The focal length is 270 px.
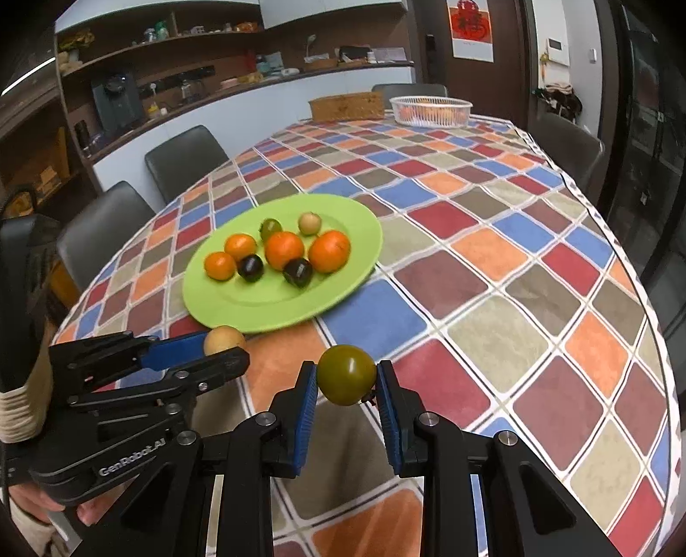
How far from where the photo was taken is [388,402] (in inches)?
3.40

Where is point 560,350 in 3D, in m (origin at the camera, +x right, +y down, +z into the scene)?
(0.173, 0.053, 0.155)

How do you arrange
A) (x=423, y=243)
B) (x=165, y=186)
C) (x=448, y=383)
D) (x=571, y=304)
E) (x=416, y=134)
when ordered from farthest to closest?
1. (x=165, y=186)
2. (x=416, y=134)
3. (x=423, y=243)
4. (x=571, y=304)
5. (x=448, y=383)

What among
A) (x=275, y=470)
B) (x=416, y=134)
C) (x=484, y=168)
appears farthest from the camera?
(x=416, y=134)

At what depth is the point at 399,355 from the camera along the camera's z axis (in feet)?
0.600

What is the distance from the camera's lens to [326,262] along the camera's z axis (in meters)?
0.227

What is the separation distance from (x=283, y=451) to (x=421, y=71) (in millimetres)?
2259

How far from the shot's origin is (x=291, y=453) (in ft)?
0.207

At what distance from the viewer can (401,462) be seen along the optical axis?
0.199ft

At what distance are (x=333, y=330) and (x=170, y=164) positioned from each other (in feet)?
3.597

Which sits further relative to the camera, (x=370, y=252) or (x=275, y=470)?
(x=370, y=252)

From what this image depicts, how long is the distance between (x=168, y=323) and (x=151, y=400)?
0.625ft

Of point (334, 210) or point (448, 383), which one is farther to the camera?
point (334, 210)

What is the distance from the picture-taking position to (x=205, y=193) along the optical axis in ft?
1.692

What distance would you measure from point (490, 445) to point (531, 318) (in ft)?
0.548

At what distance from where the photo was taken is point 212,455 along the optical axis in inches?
2.30

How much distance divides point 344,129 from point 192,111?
2.795 ft

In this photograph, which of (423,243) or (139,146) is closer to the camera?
(423,243)

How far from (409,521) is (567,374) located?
153 mm

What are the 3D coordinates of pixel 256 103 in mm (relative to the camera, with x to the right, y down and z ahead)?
(-532, -1094, 1349)

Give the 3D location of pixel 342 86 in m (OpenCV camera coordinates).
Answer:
(-0.008, -1.376, 1.557)

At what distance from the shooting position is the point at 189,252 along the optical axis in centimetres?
33.9

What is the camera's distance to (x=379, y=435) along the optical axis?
14.3 cm
